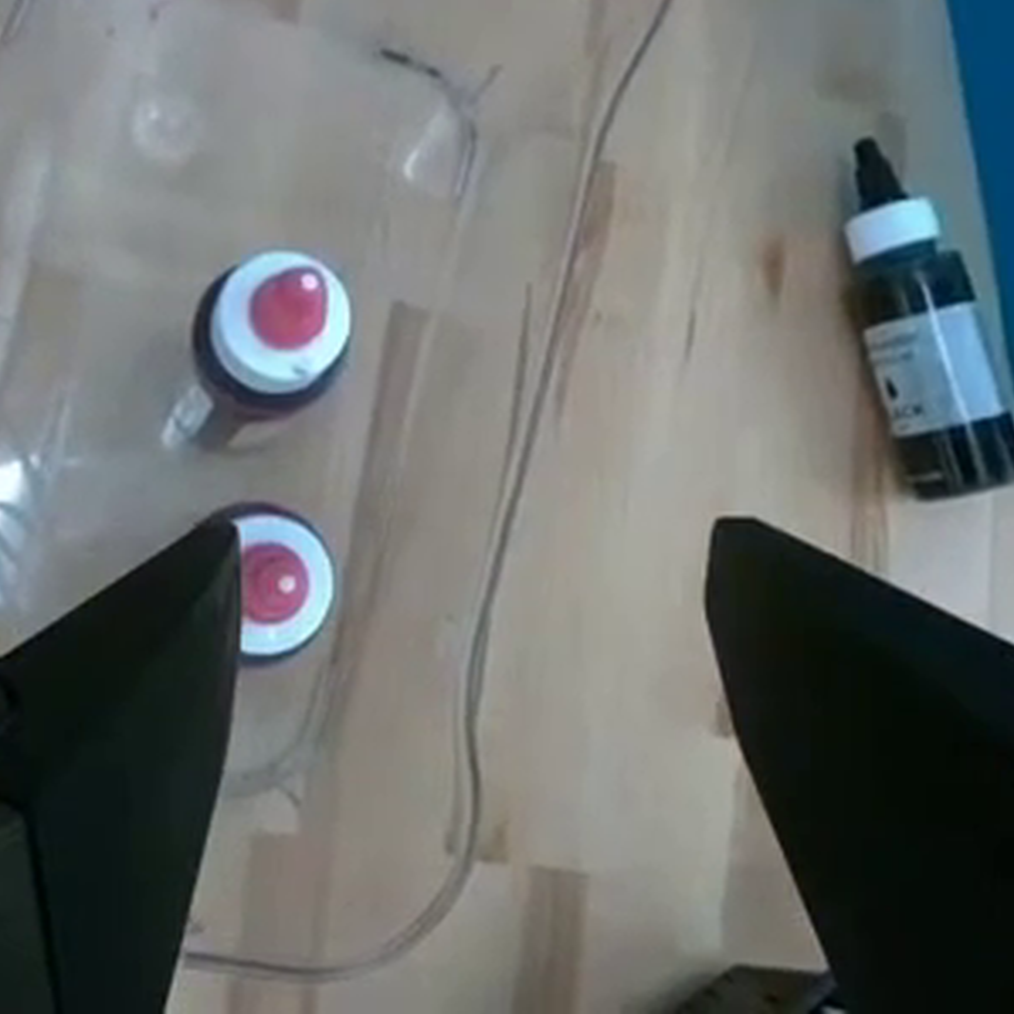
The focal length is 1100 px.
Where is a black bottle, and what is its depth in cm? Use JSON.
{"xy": [958, 439], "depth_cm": 34.1}
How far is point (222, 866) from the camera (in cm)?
29.4
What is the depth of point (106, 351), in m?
0.310
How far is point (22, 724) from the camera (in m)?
0.067
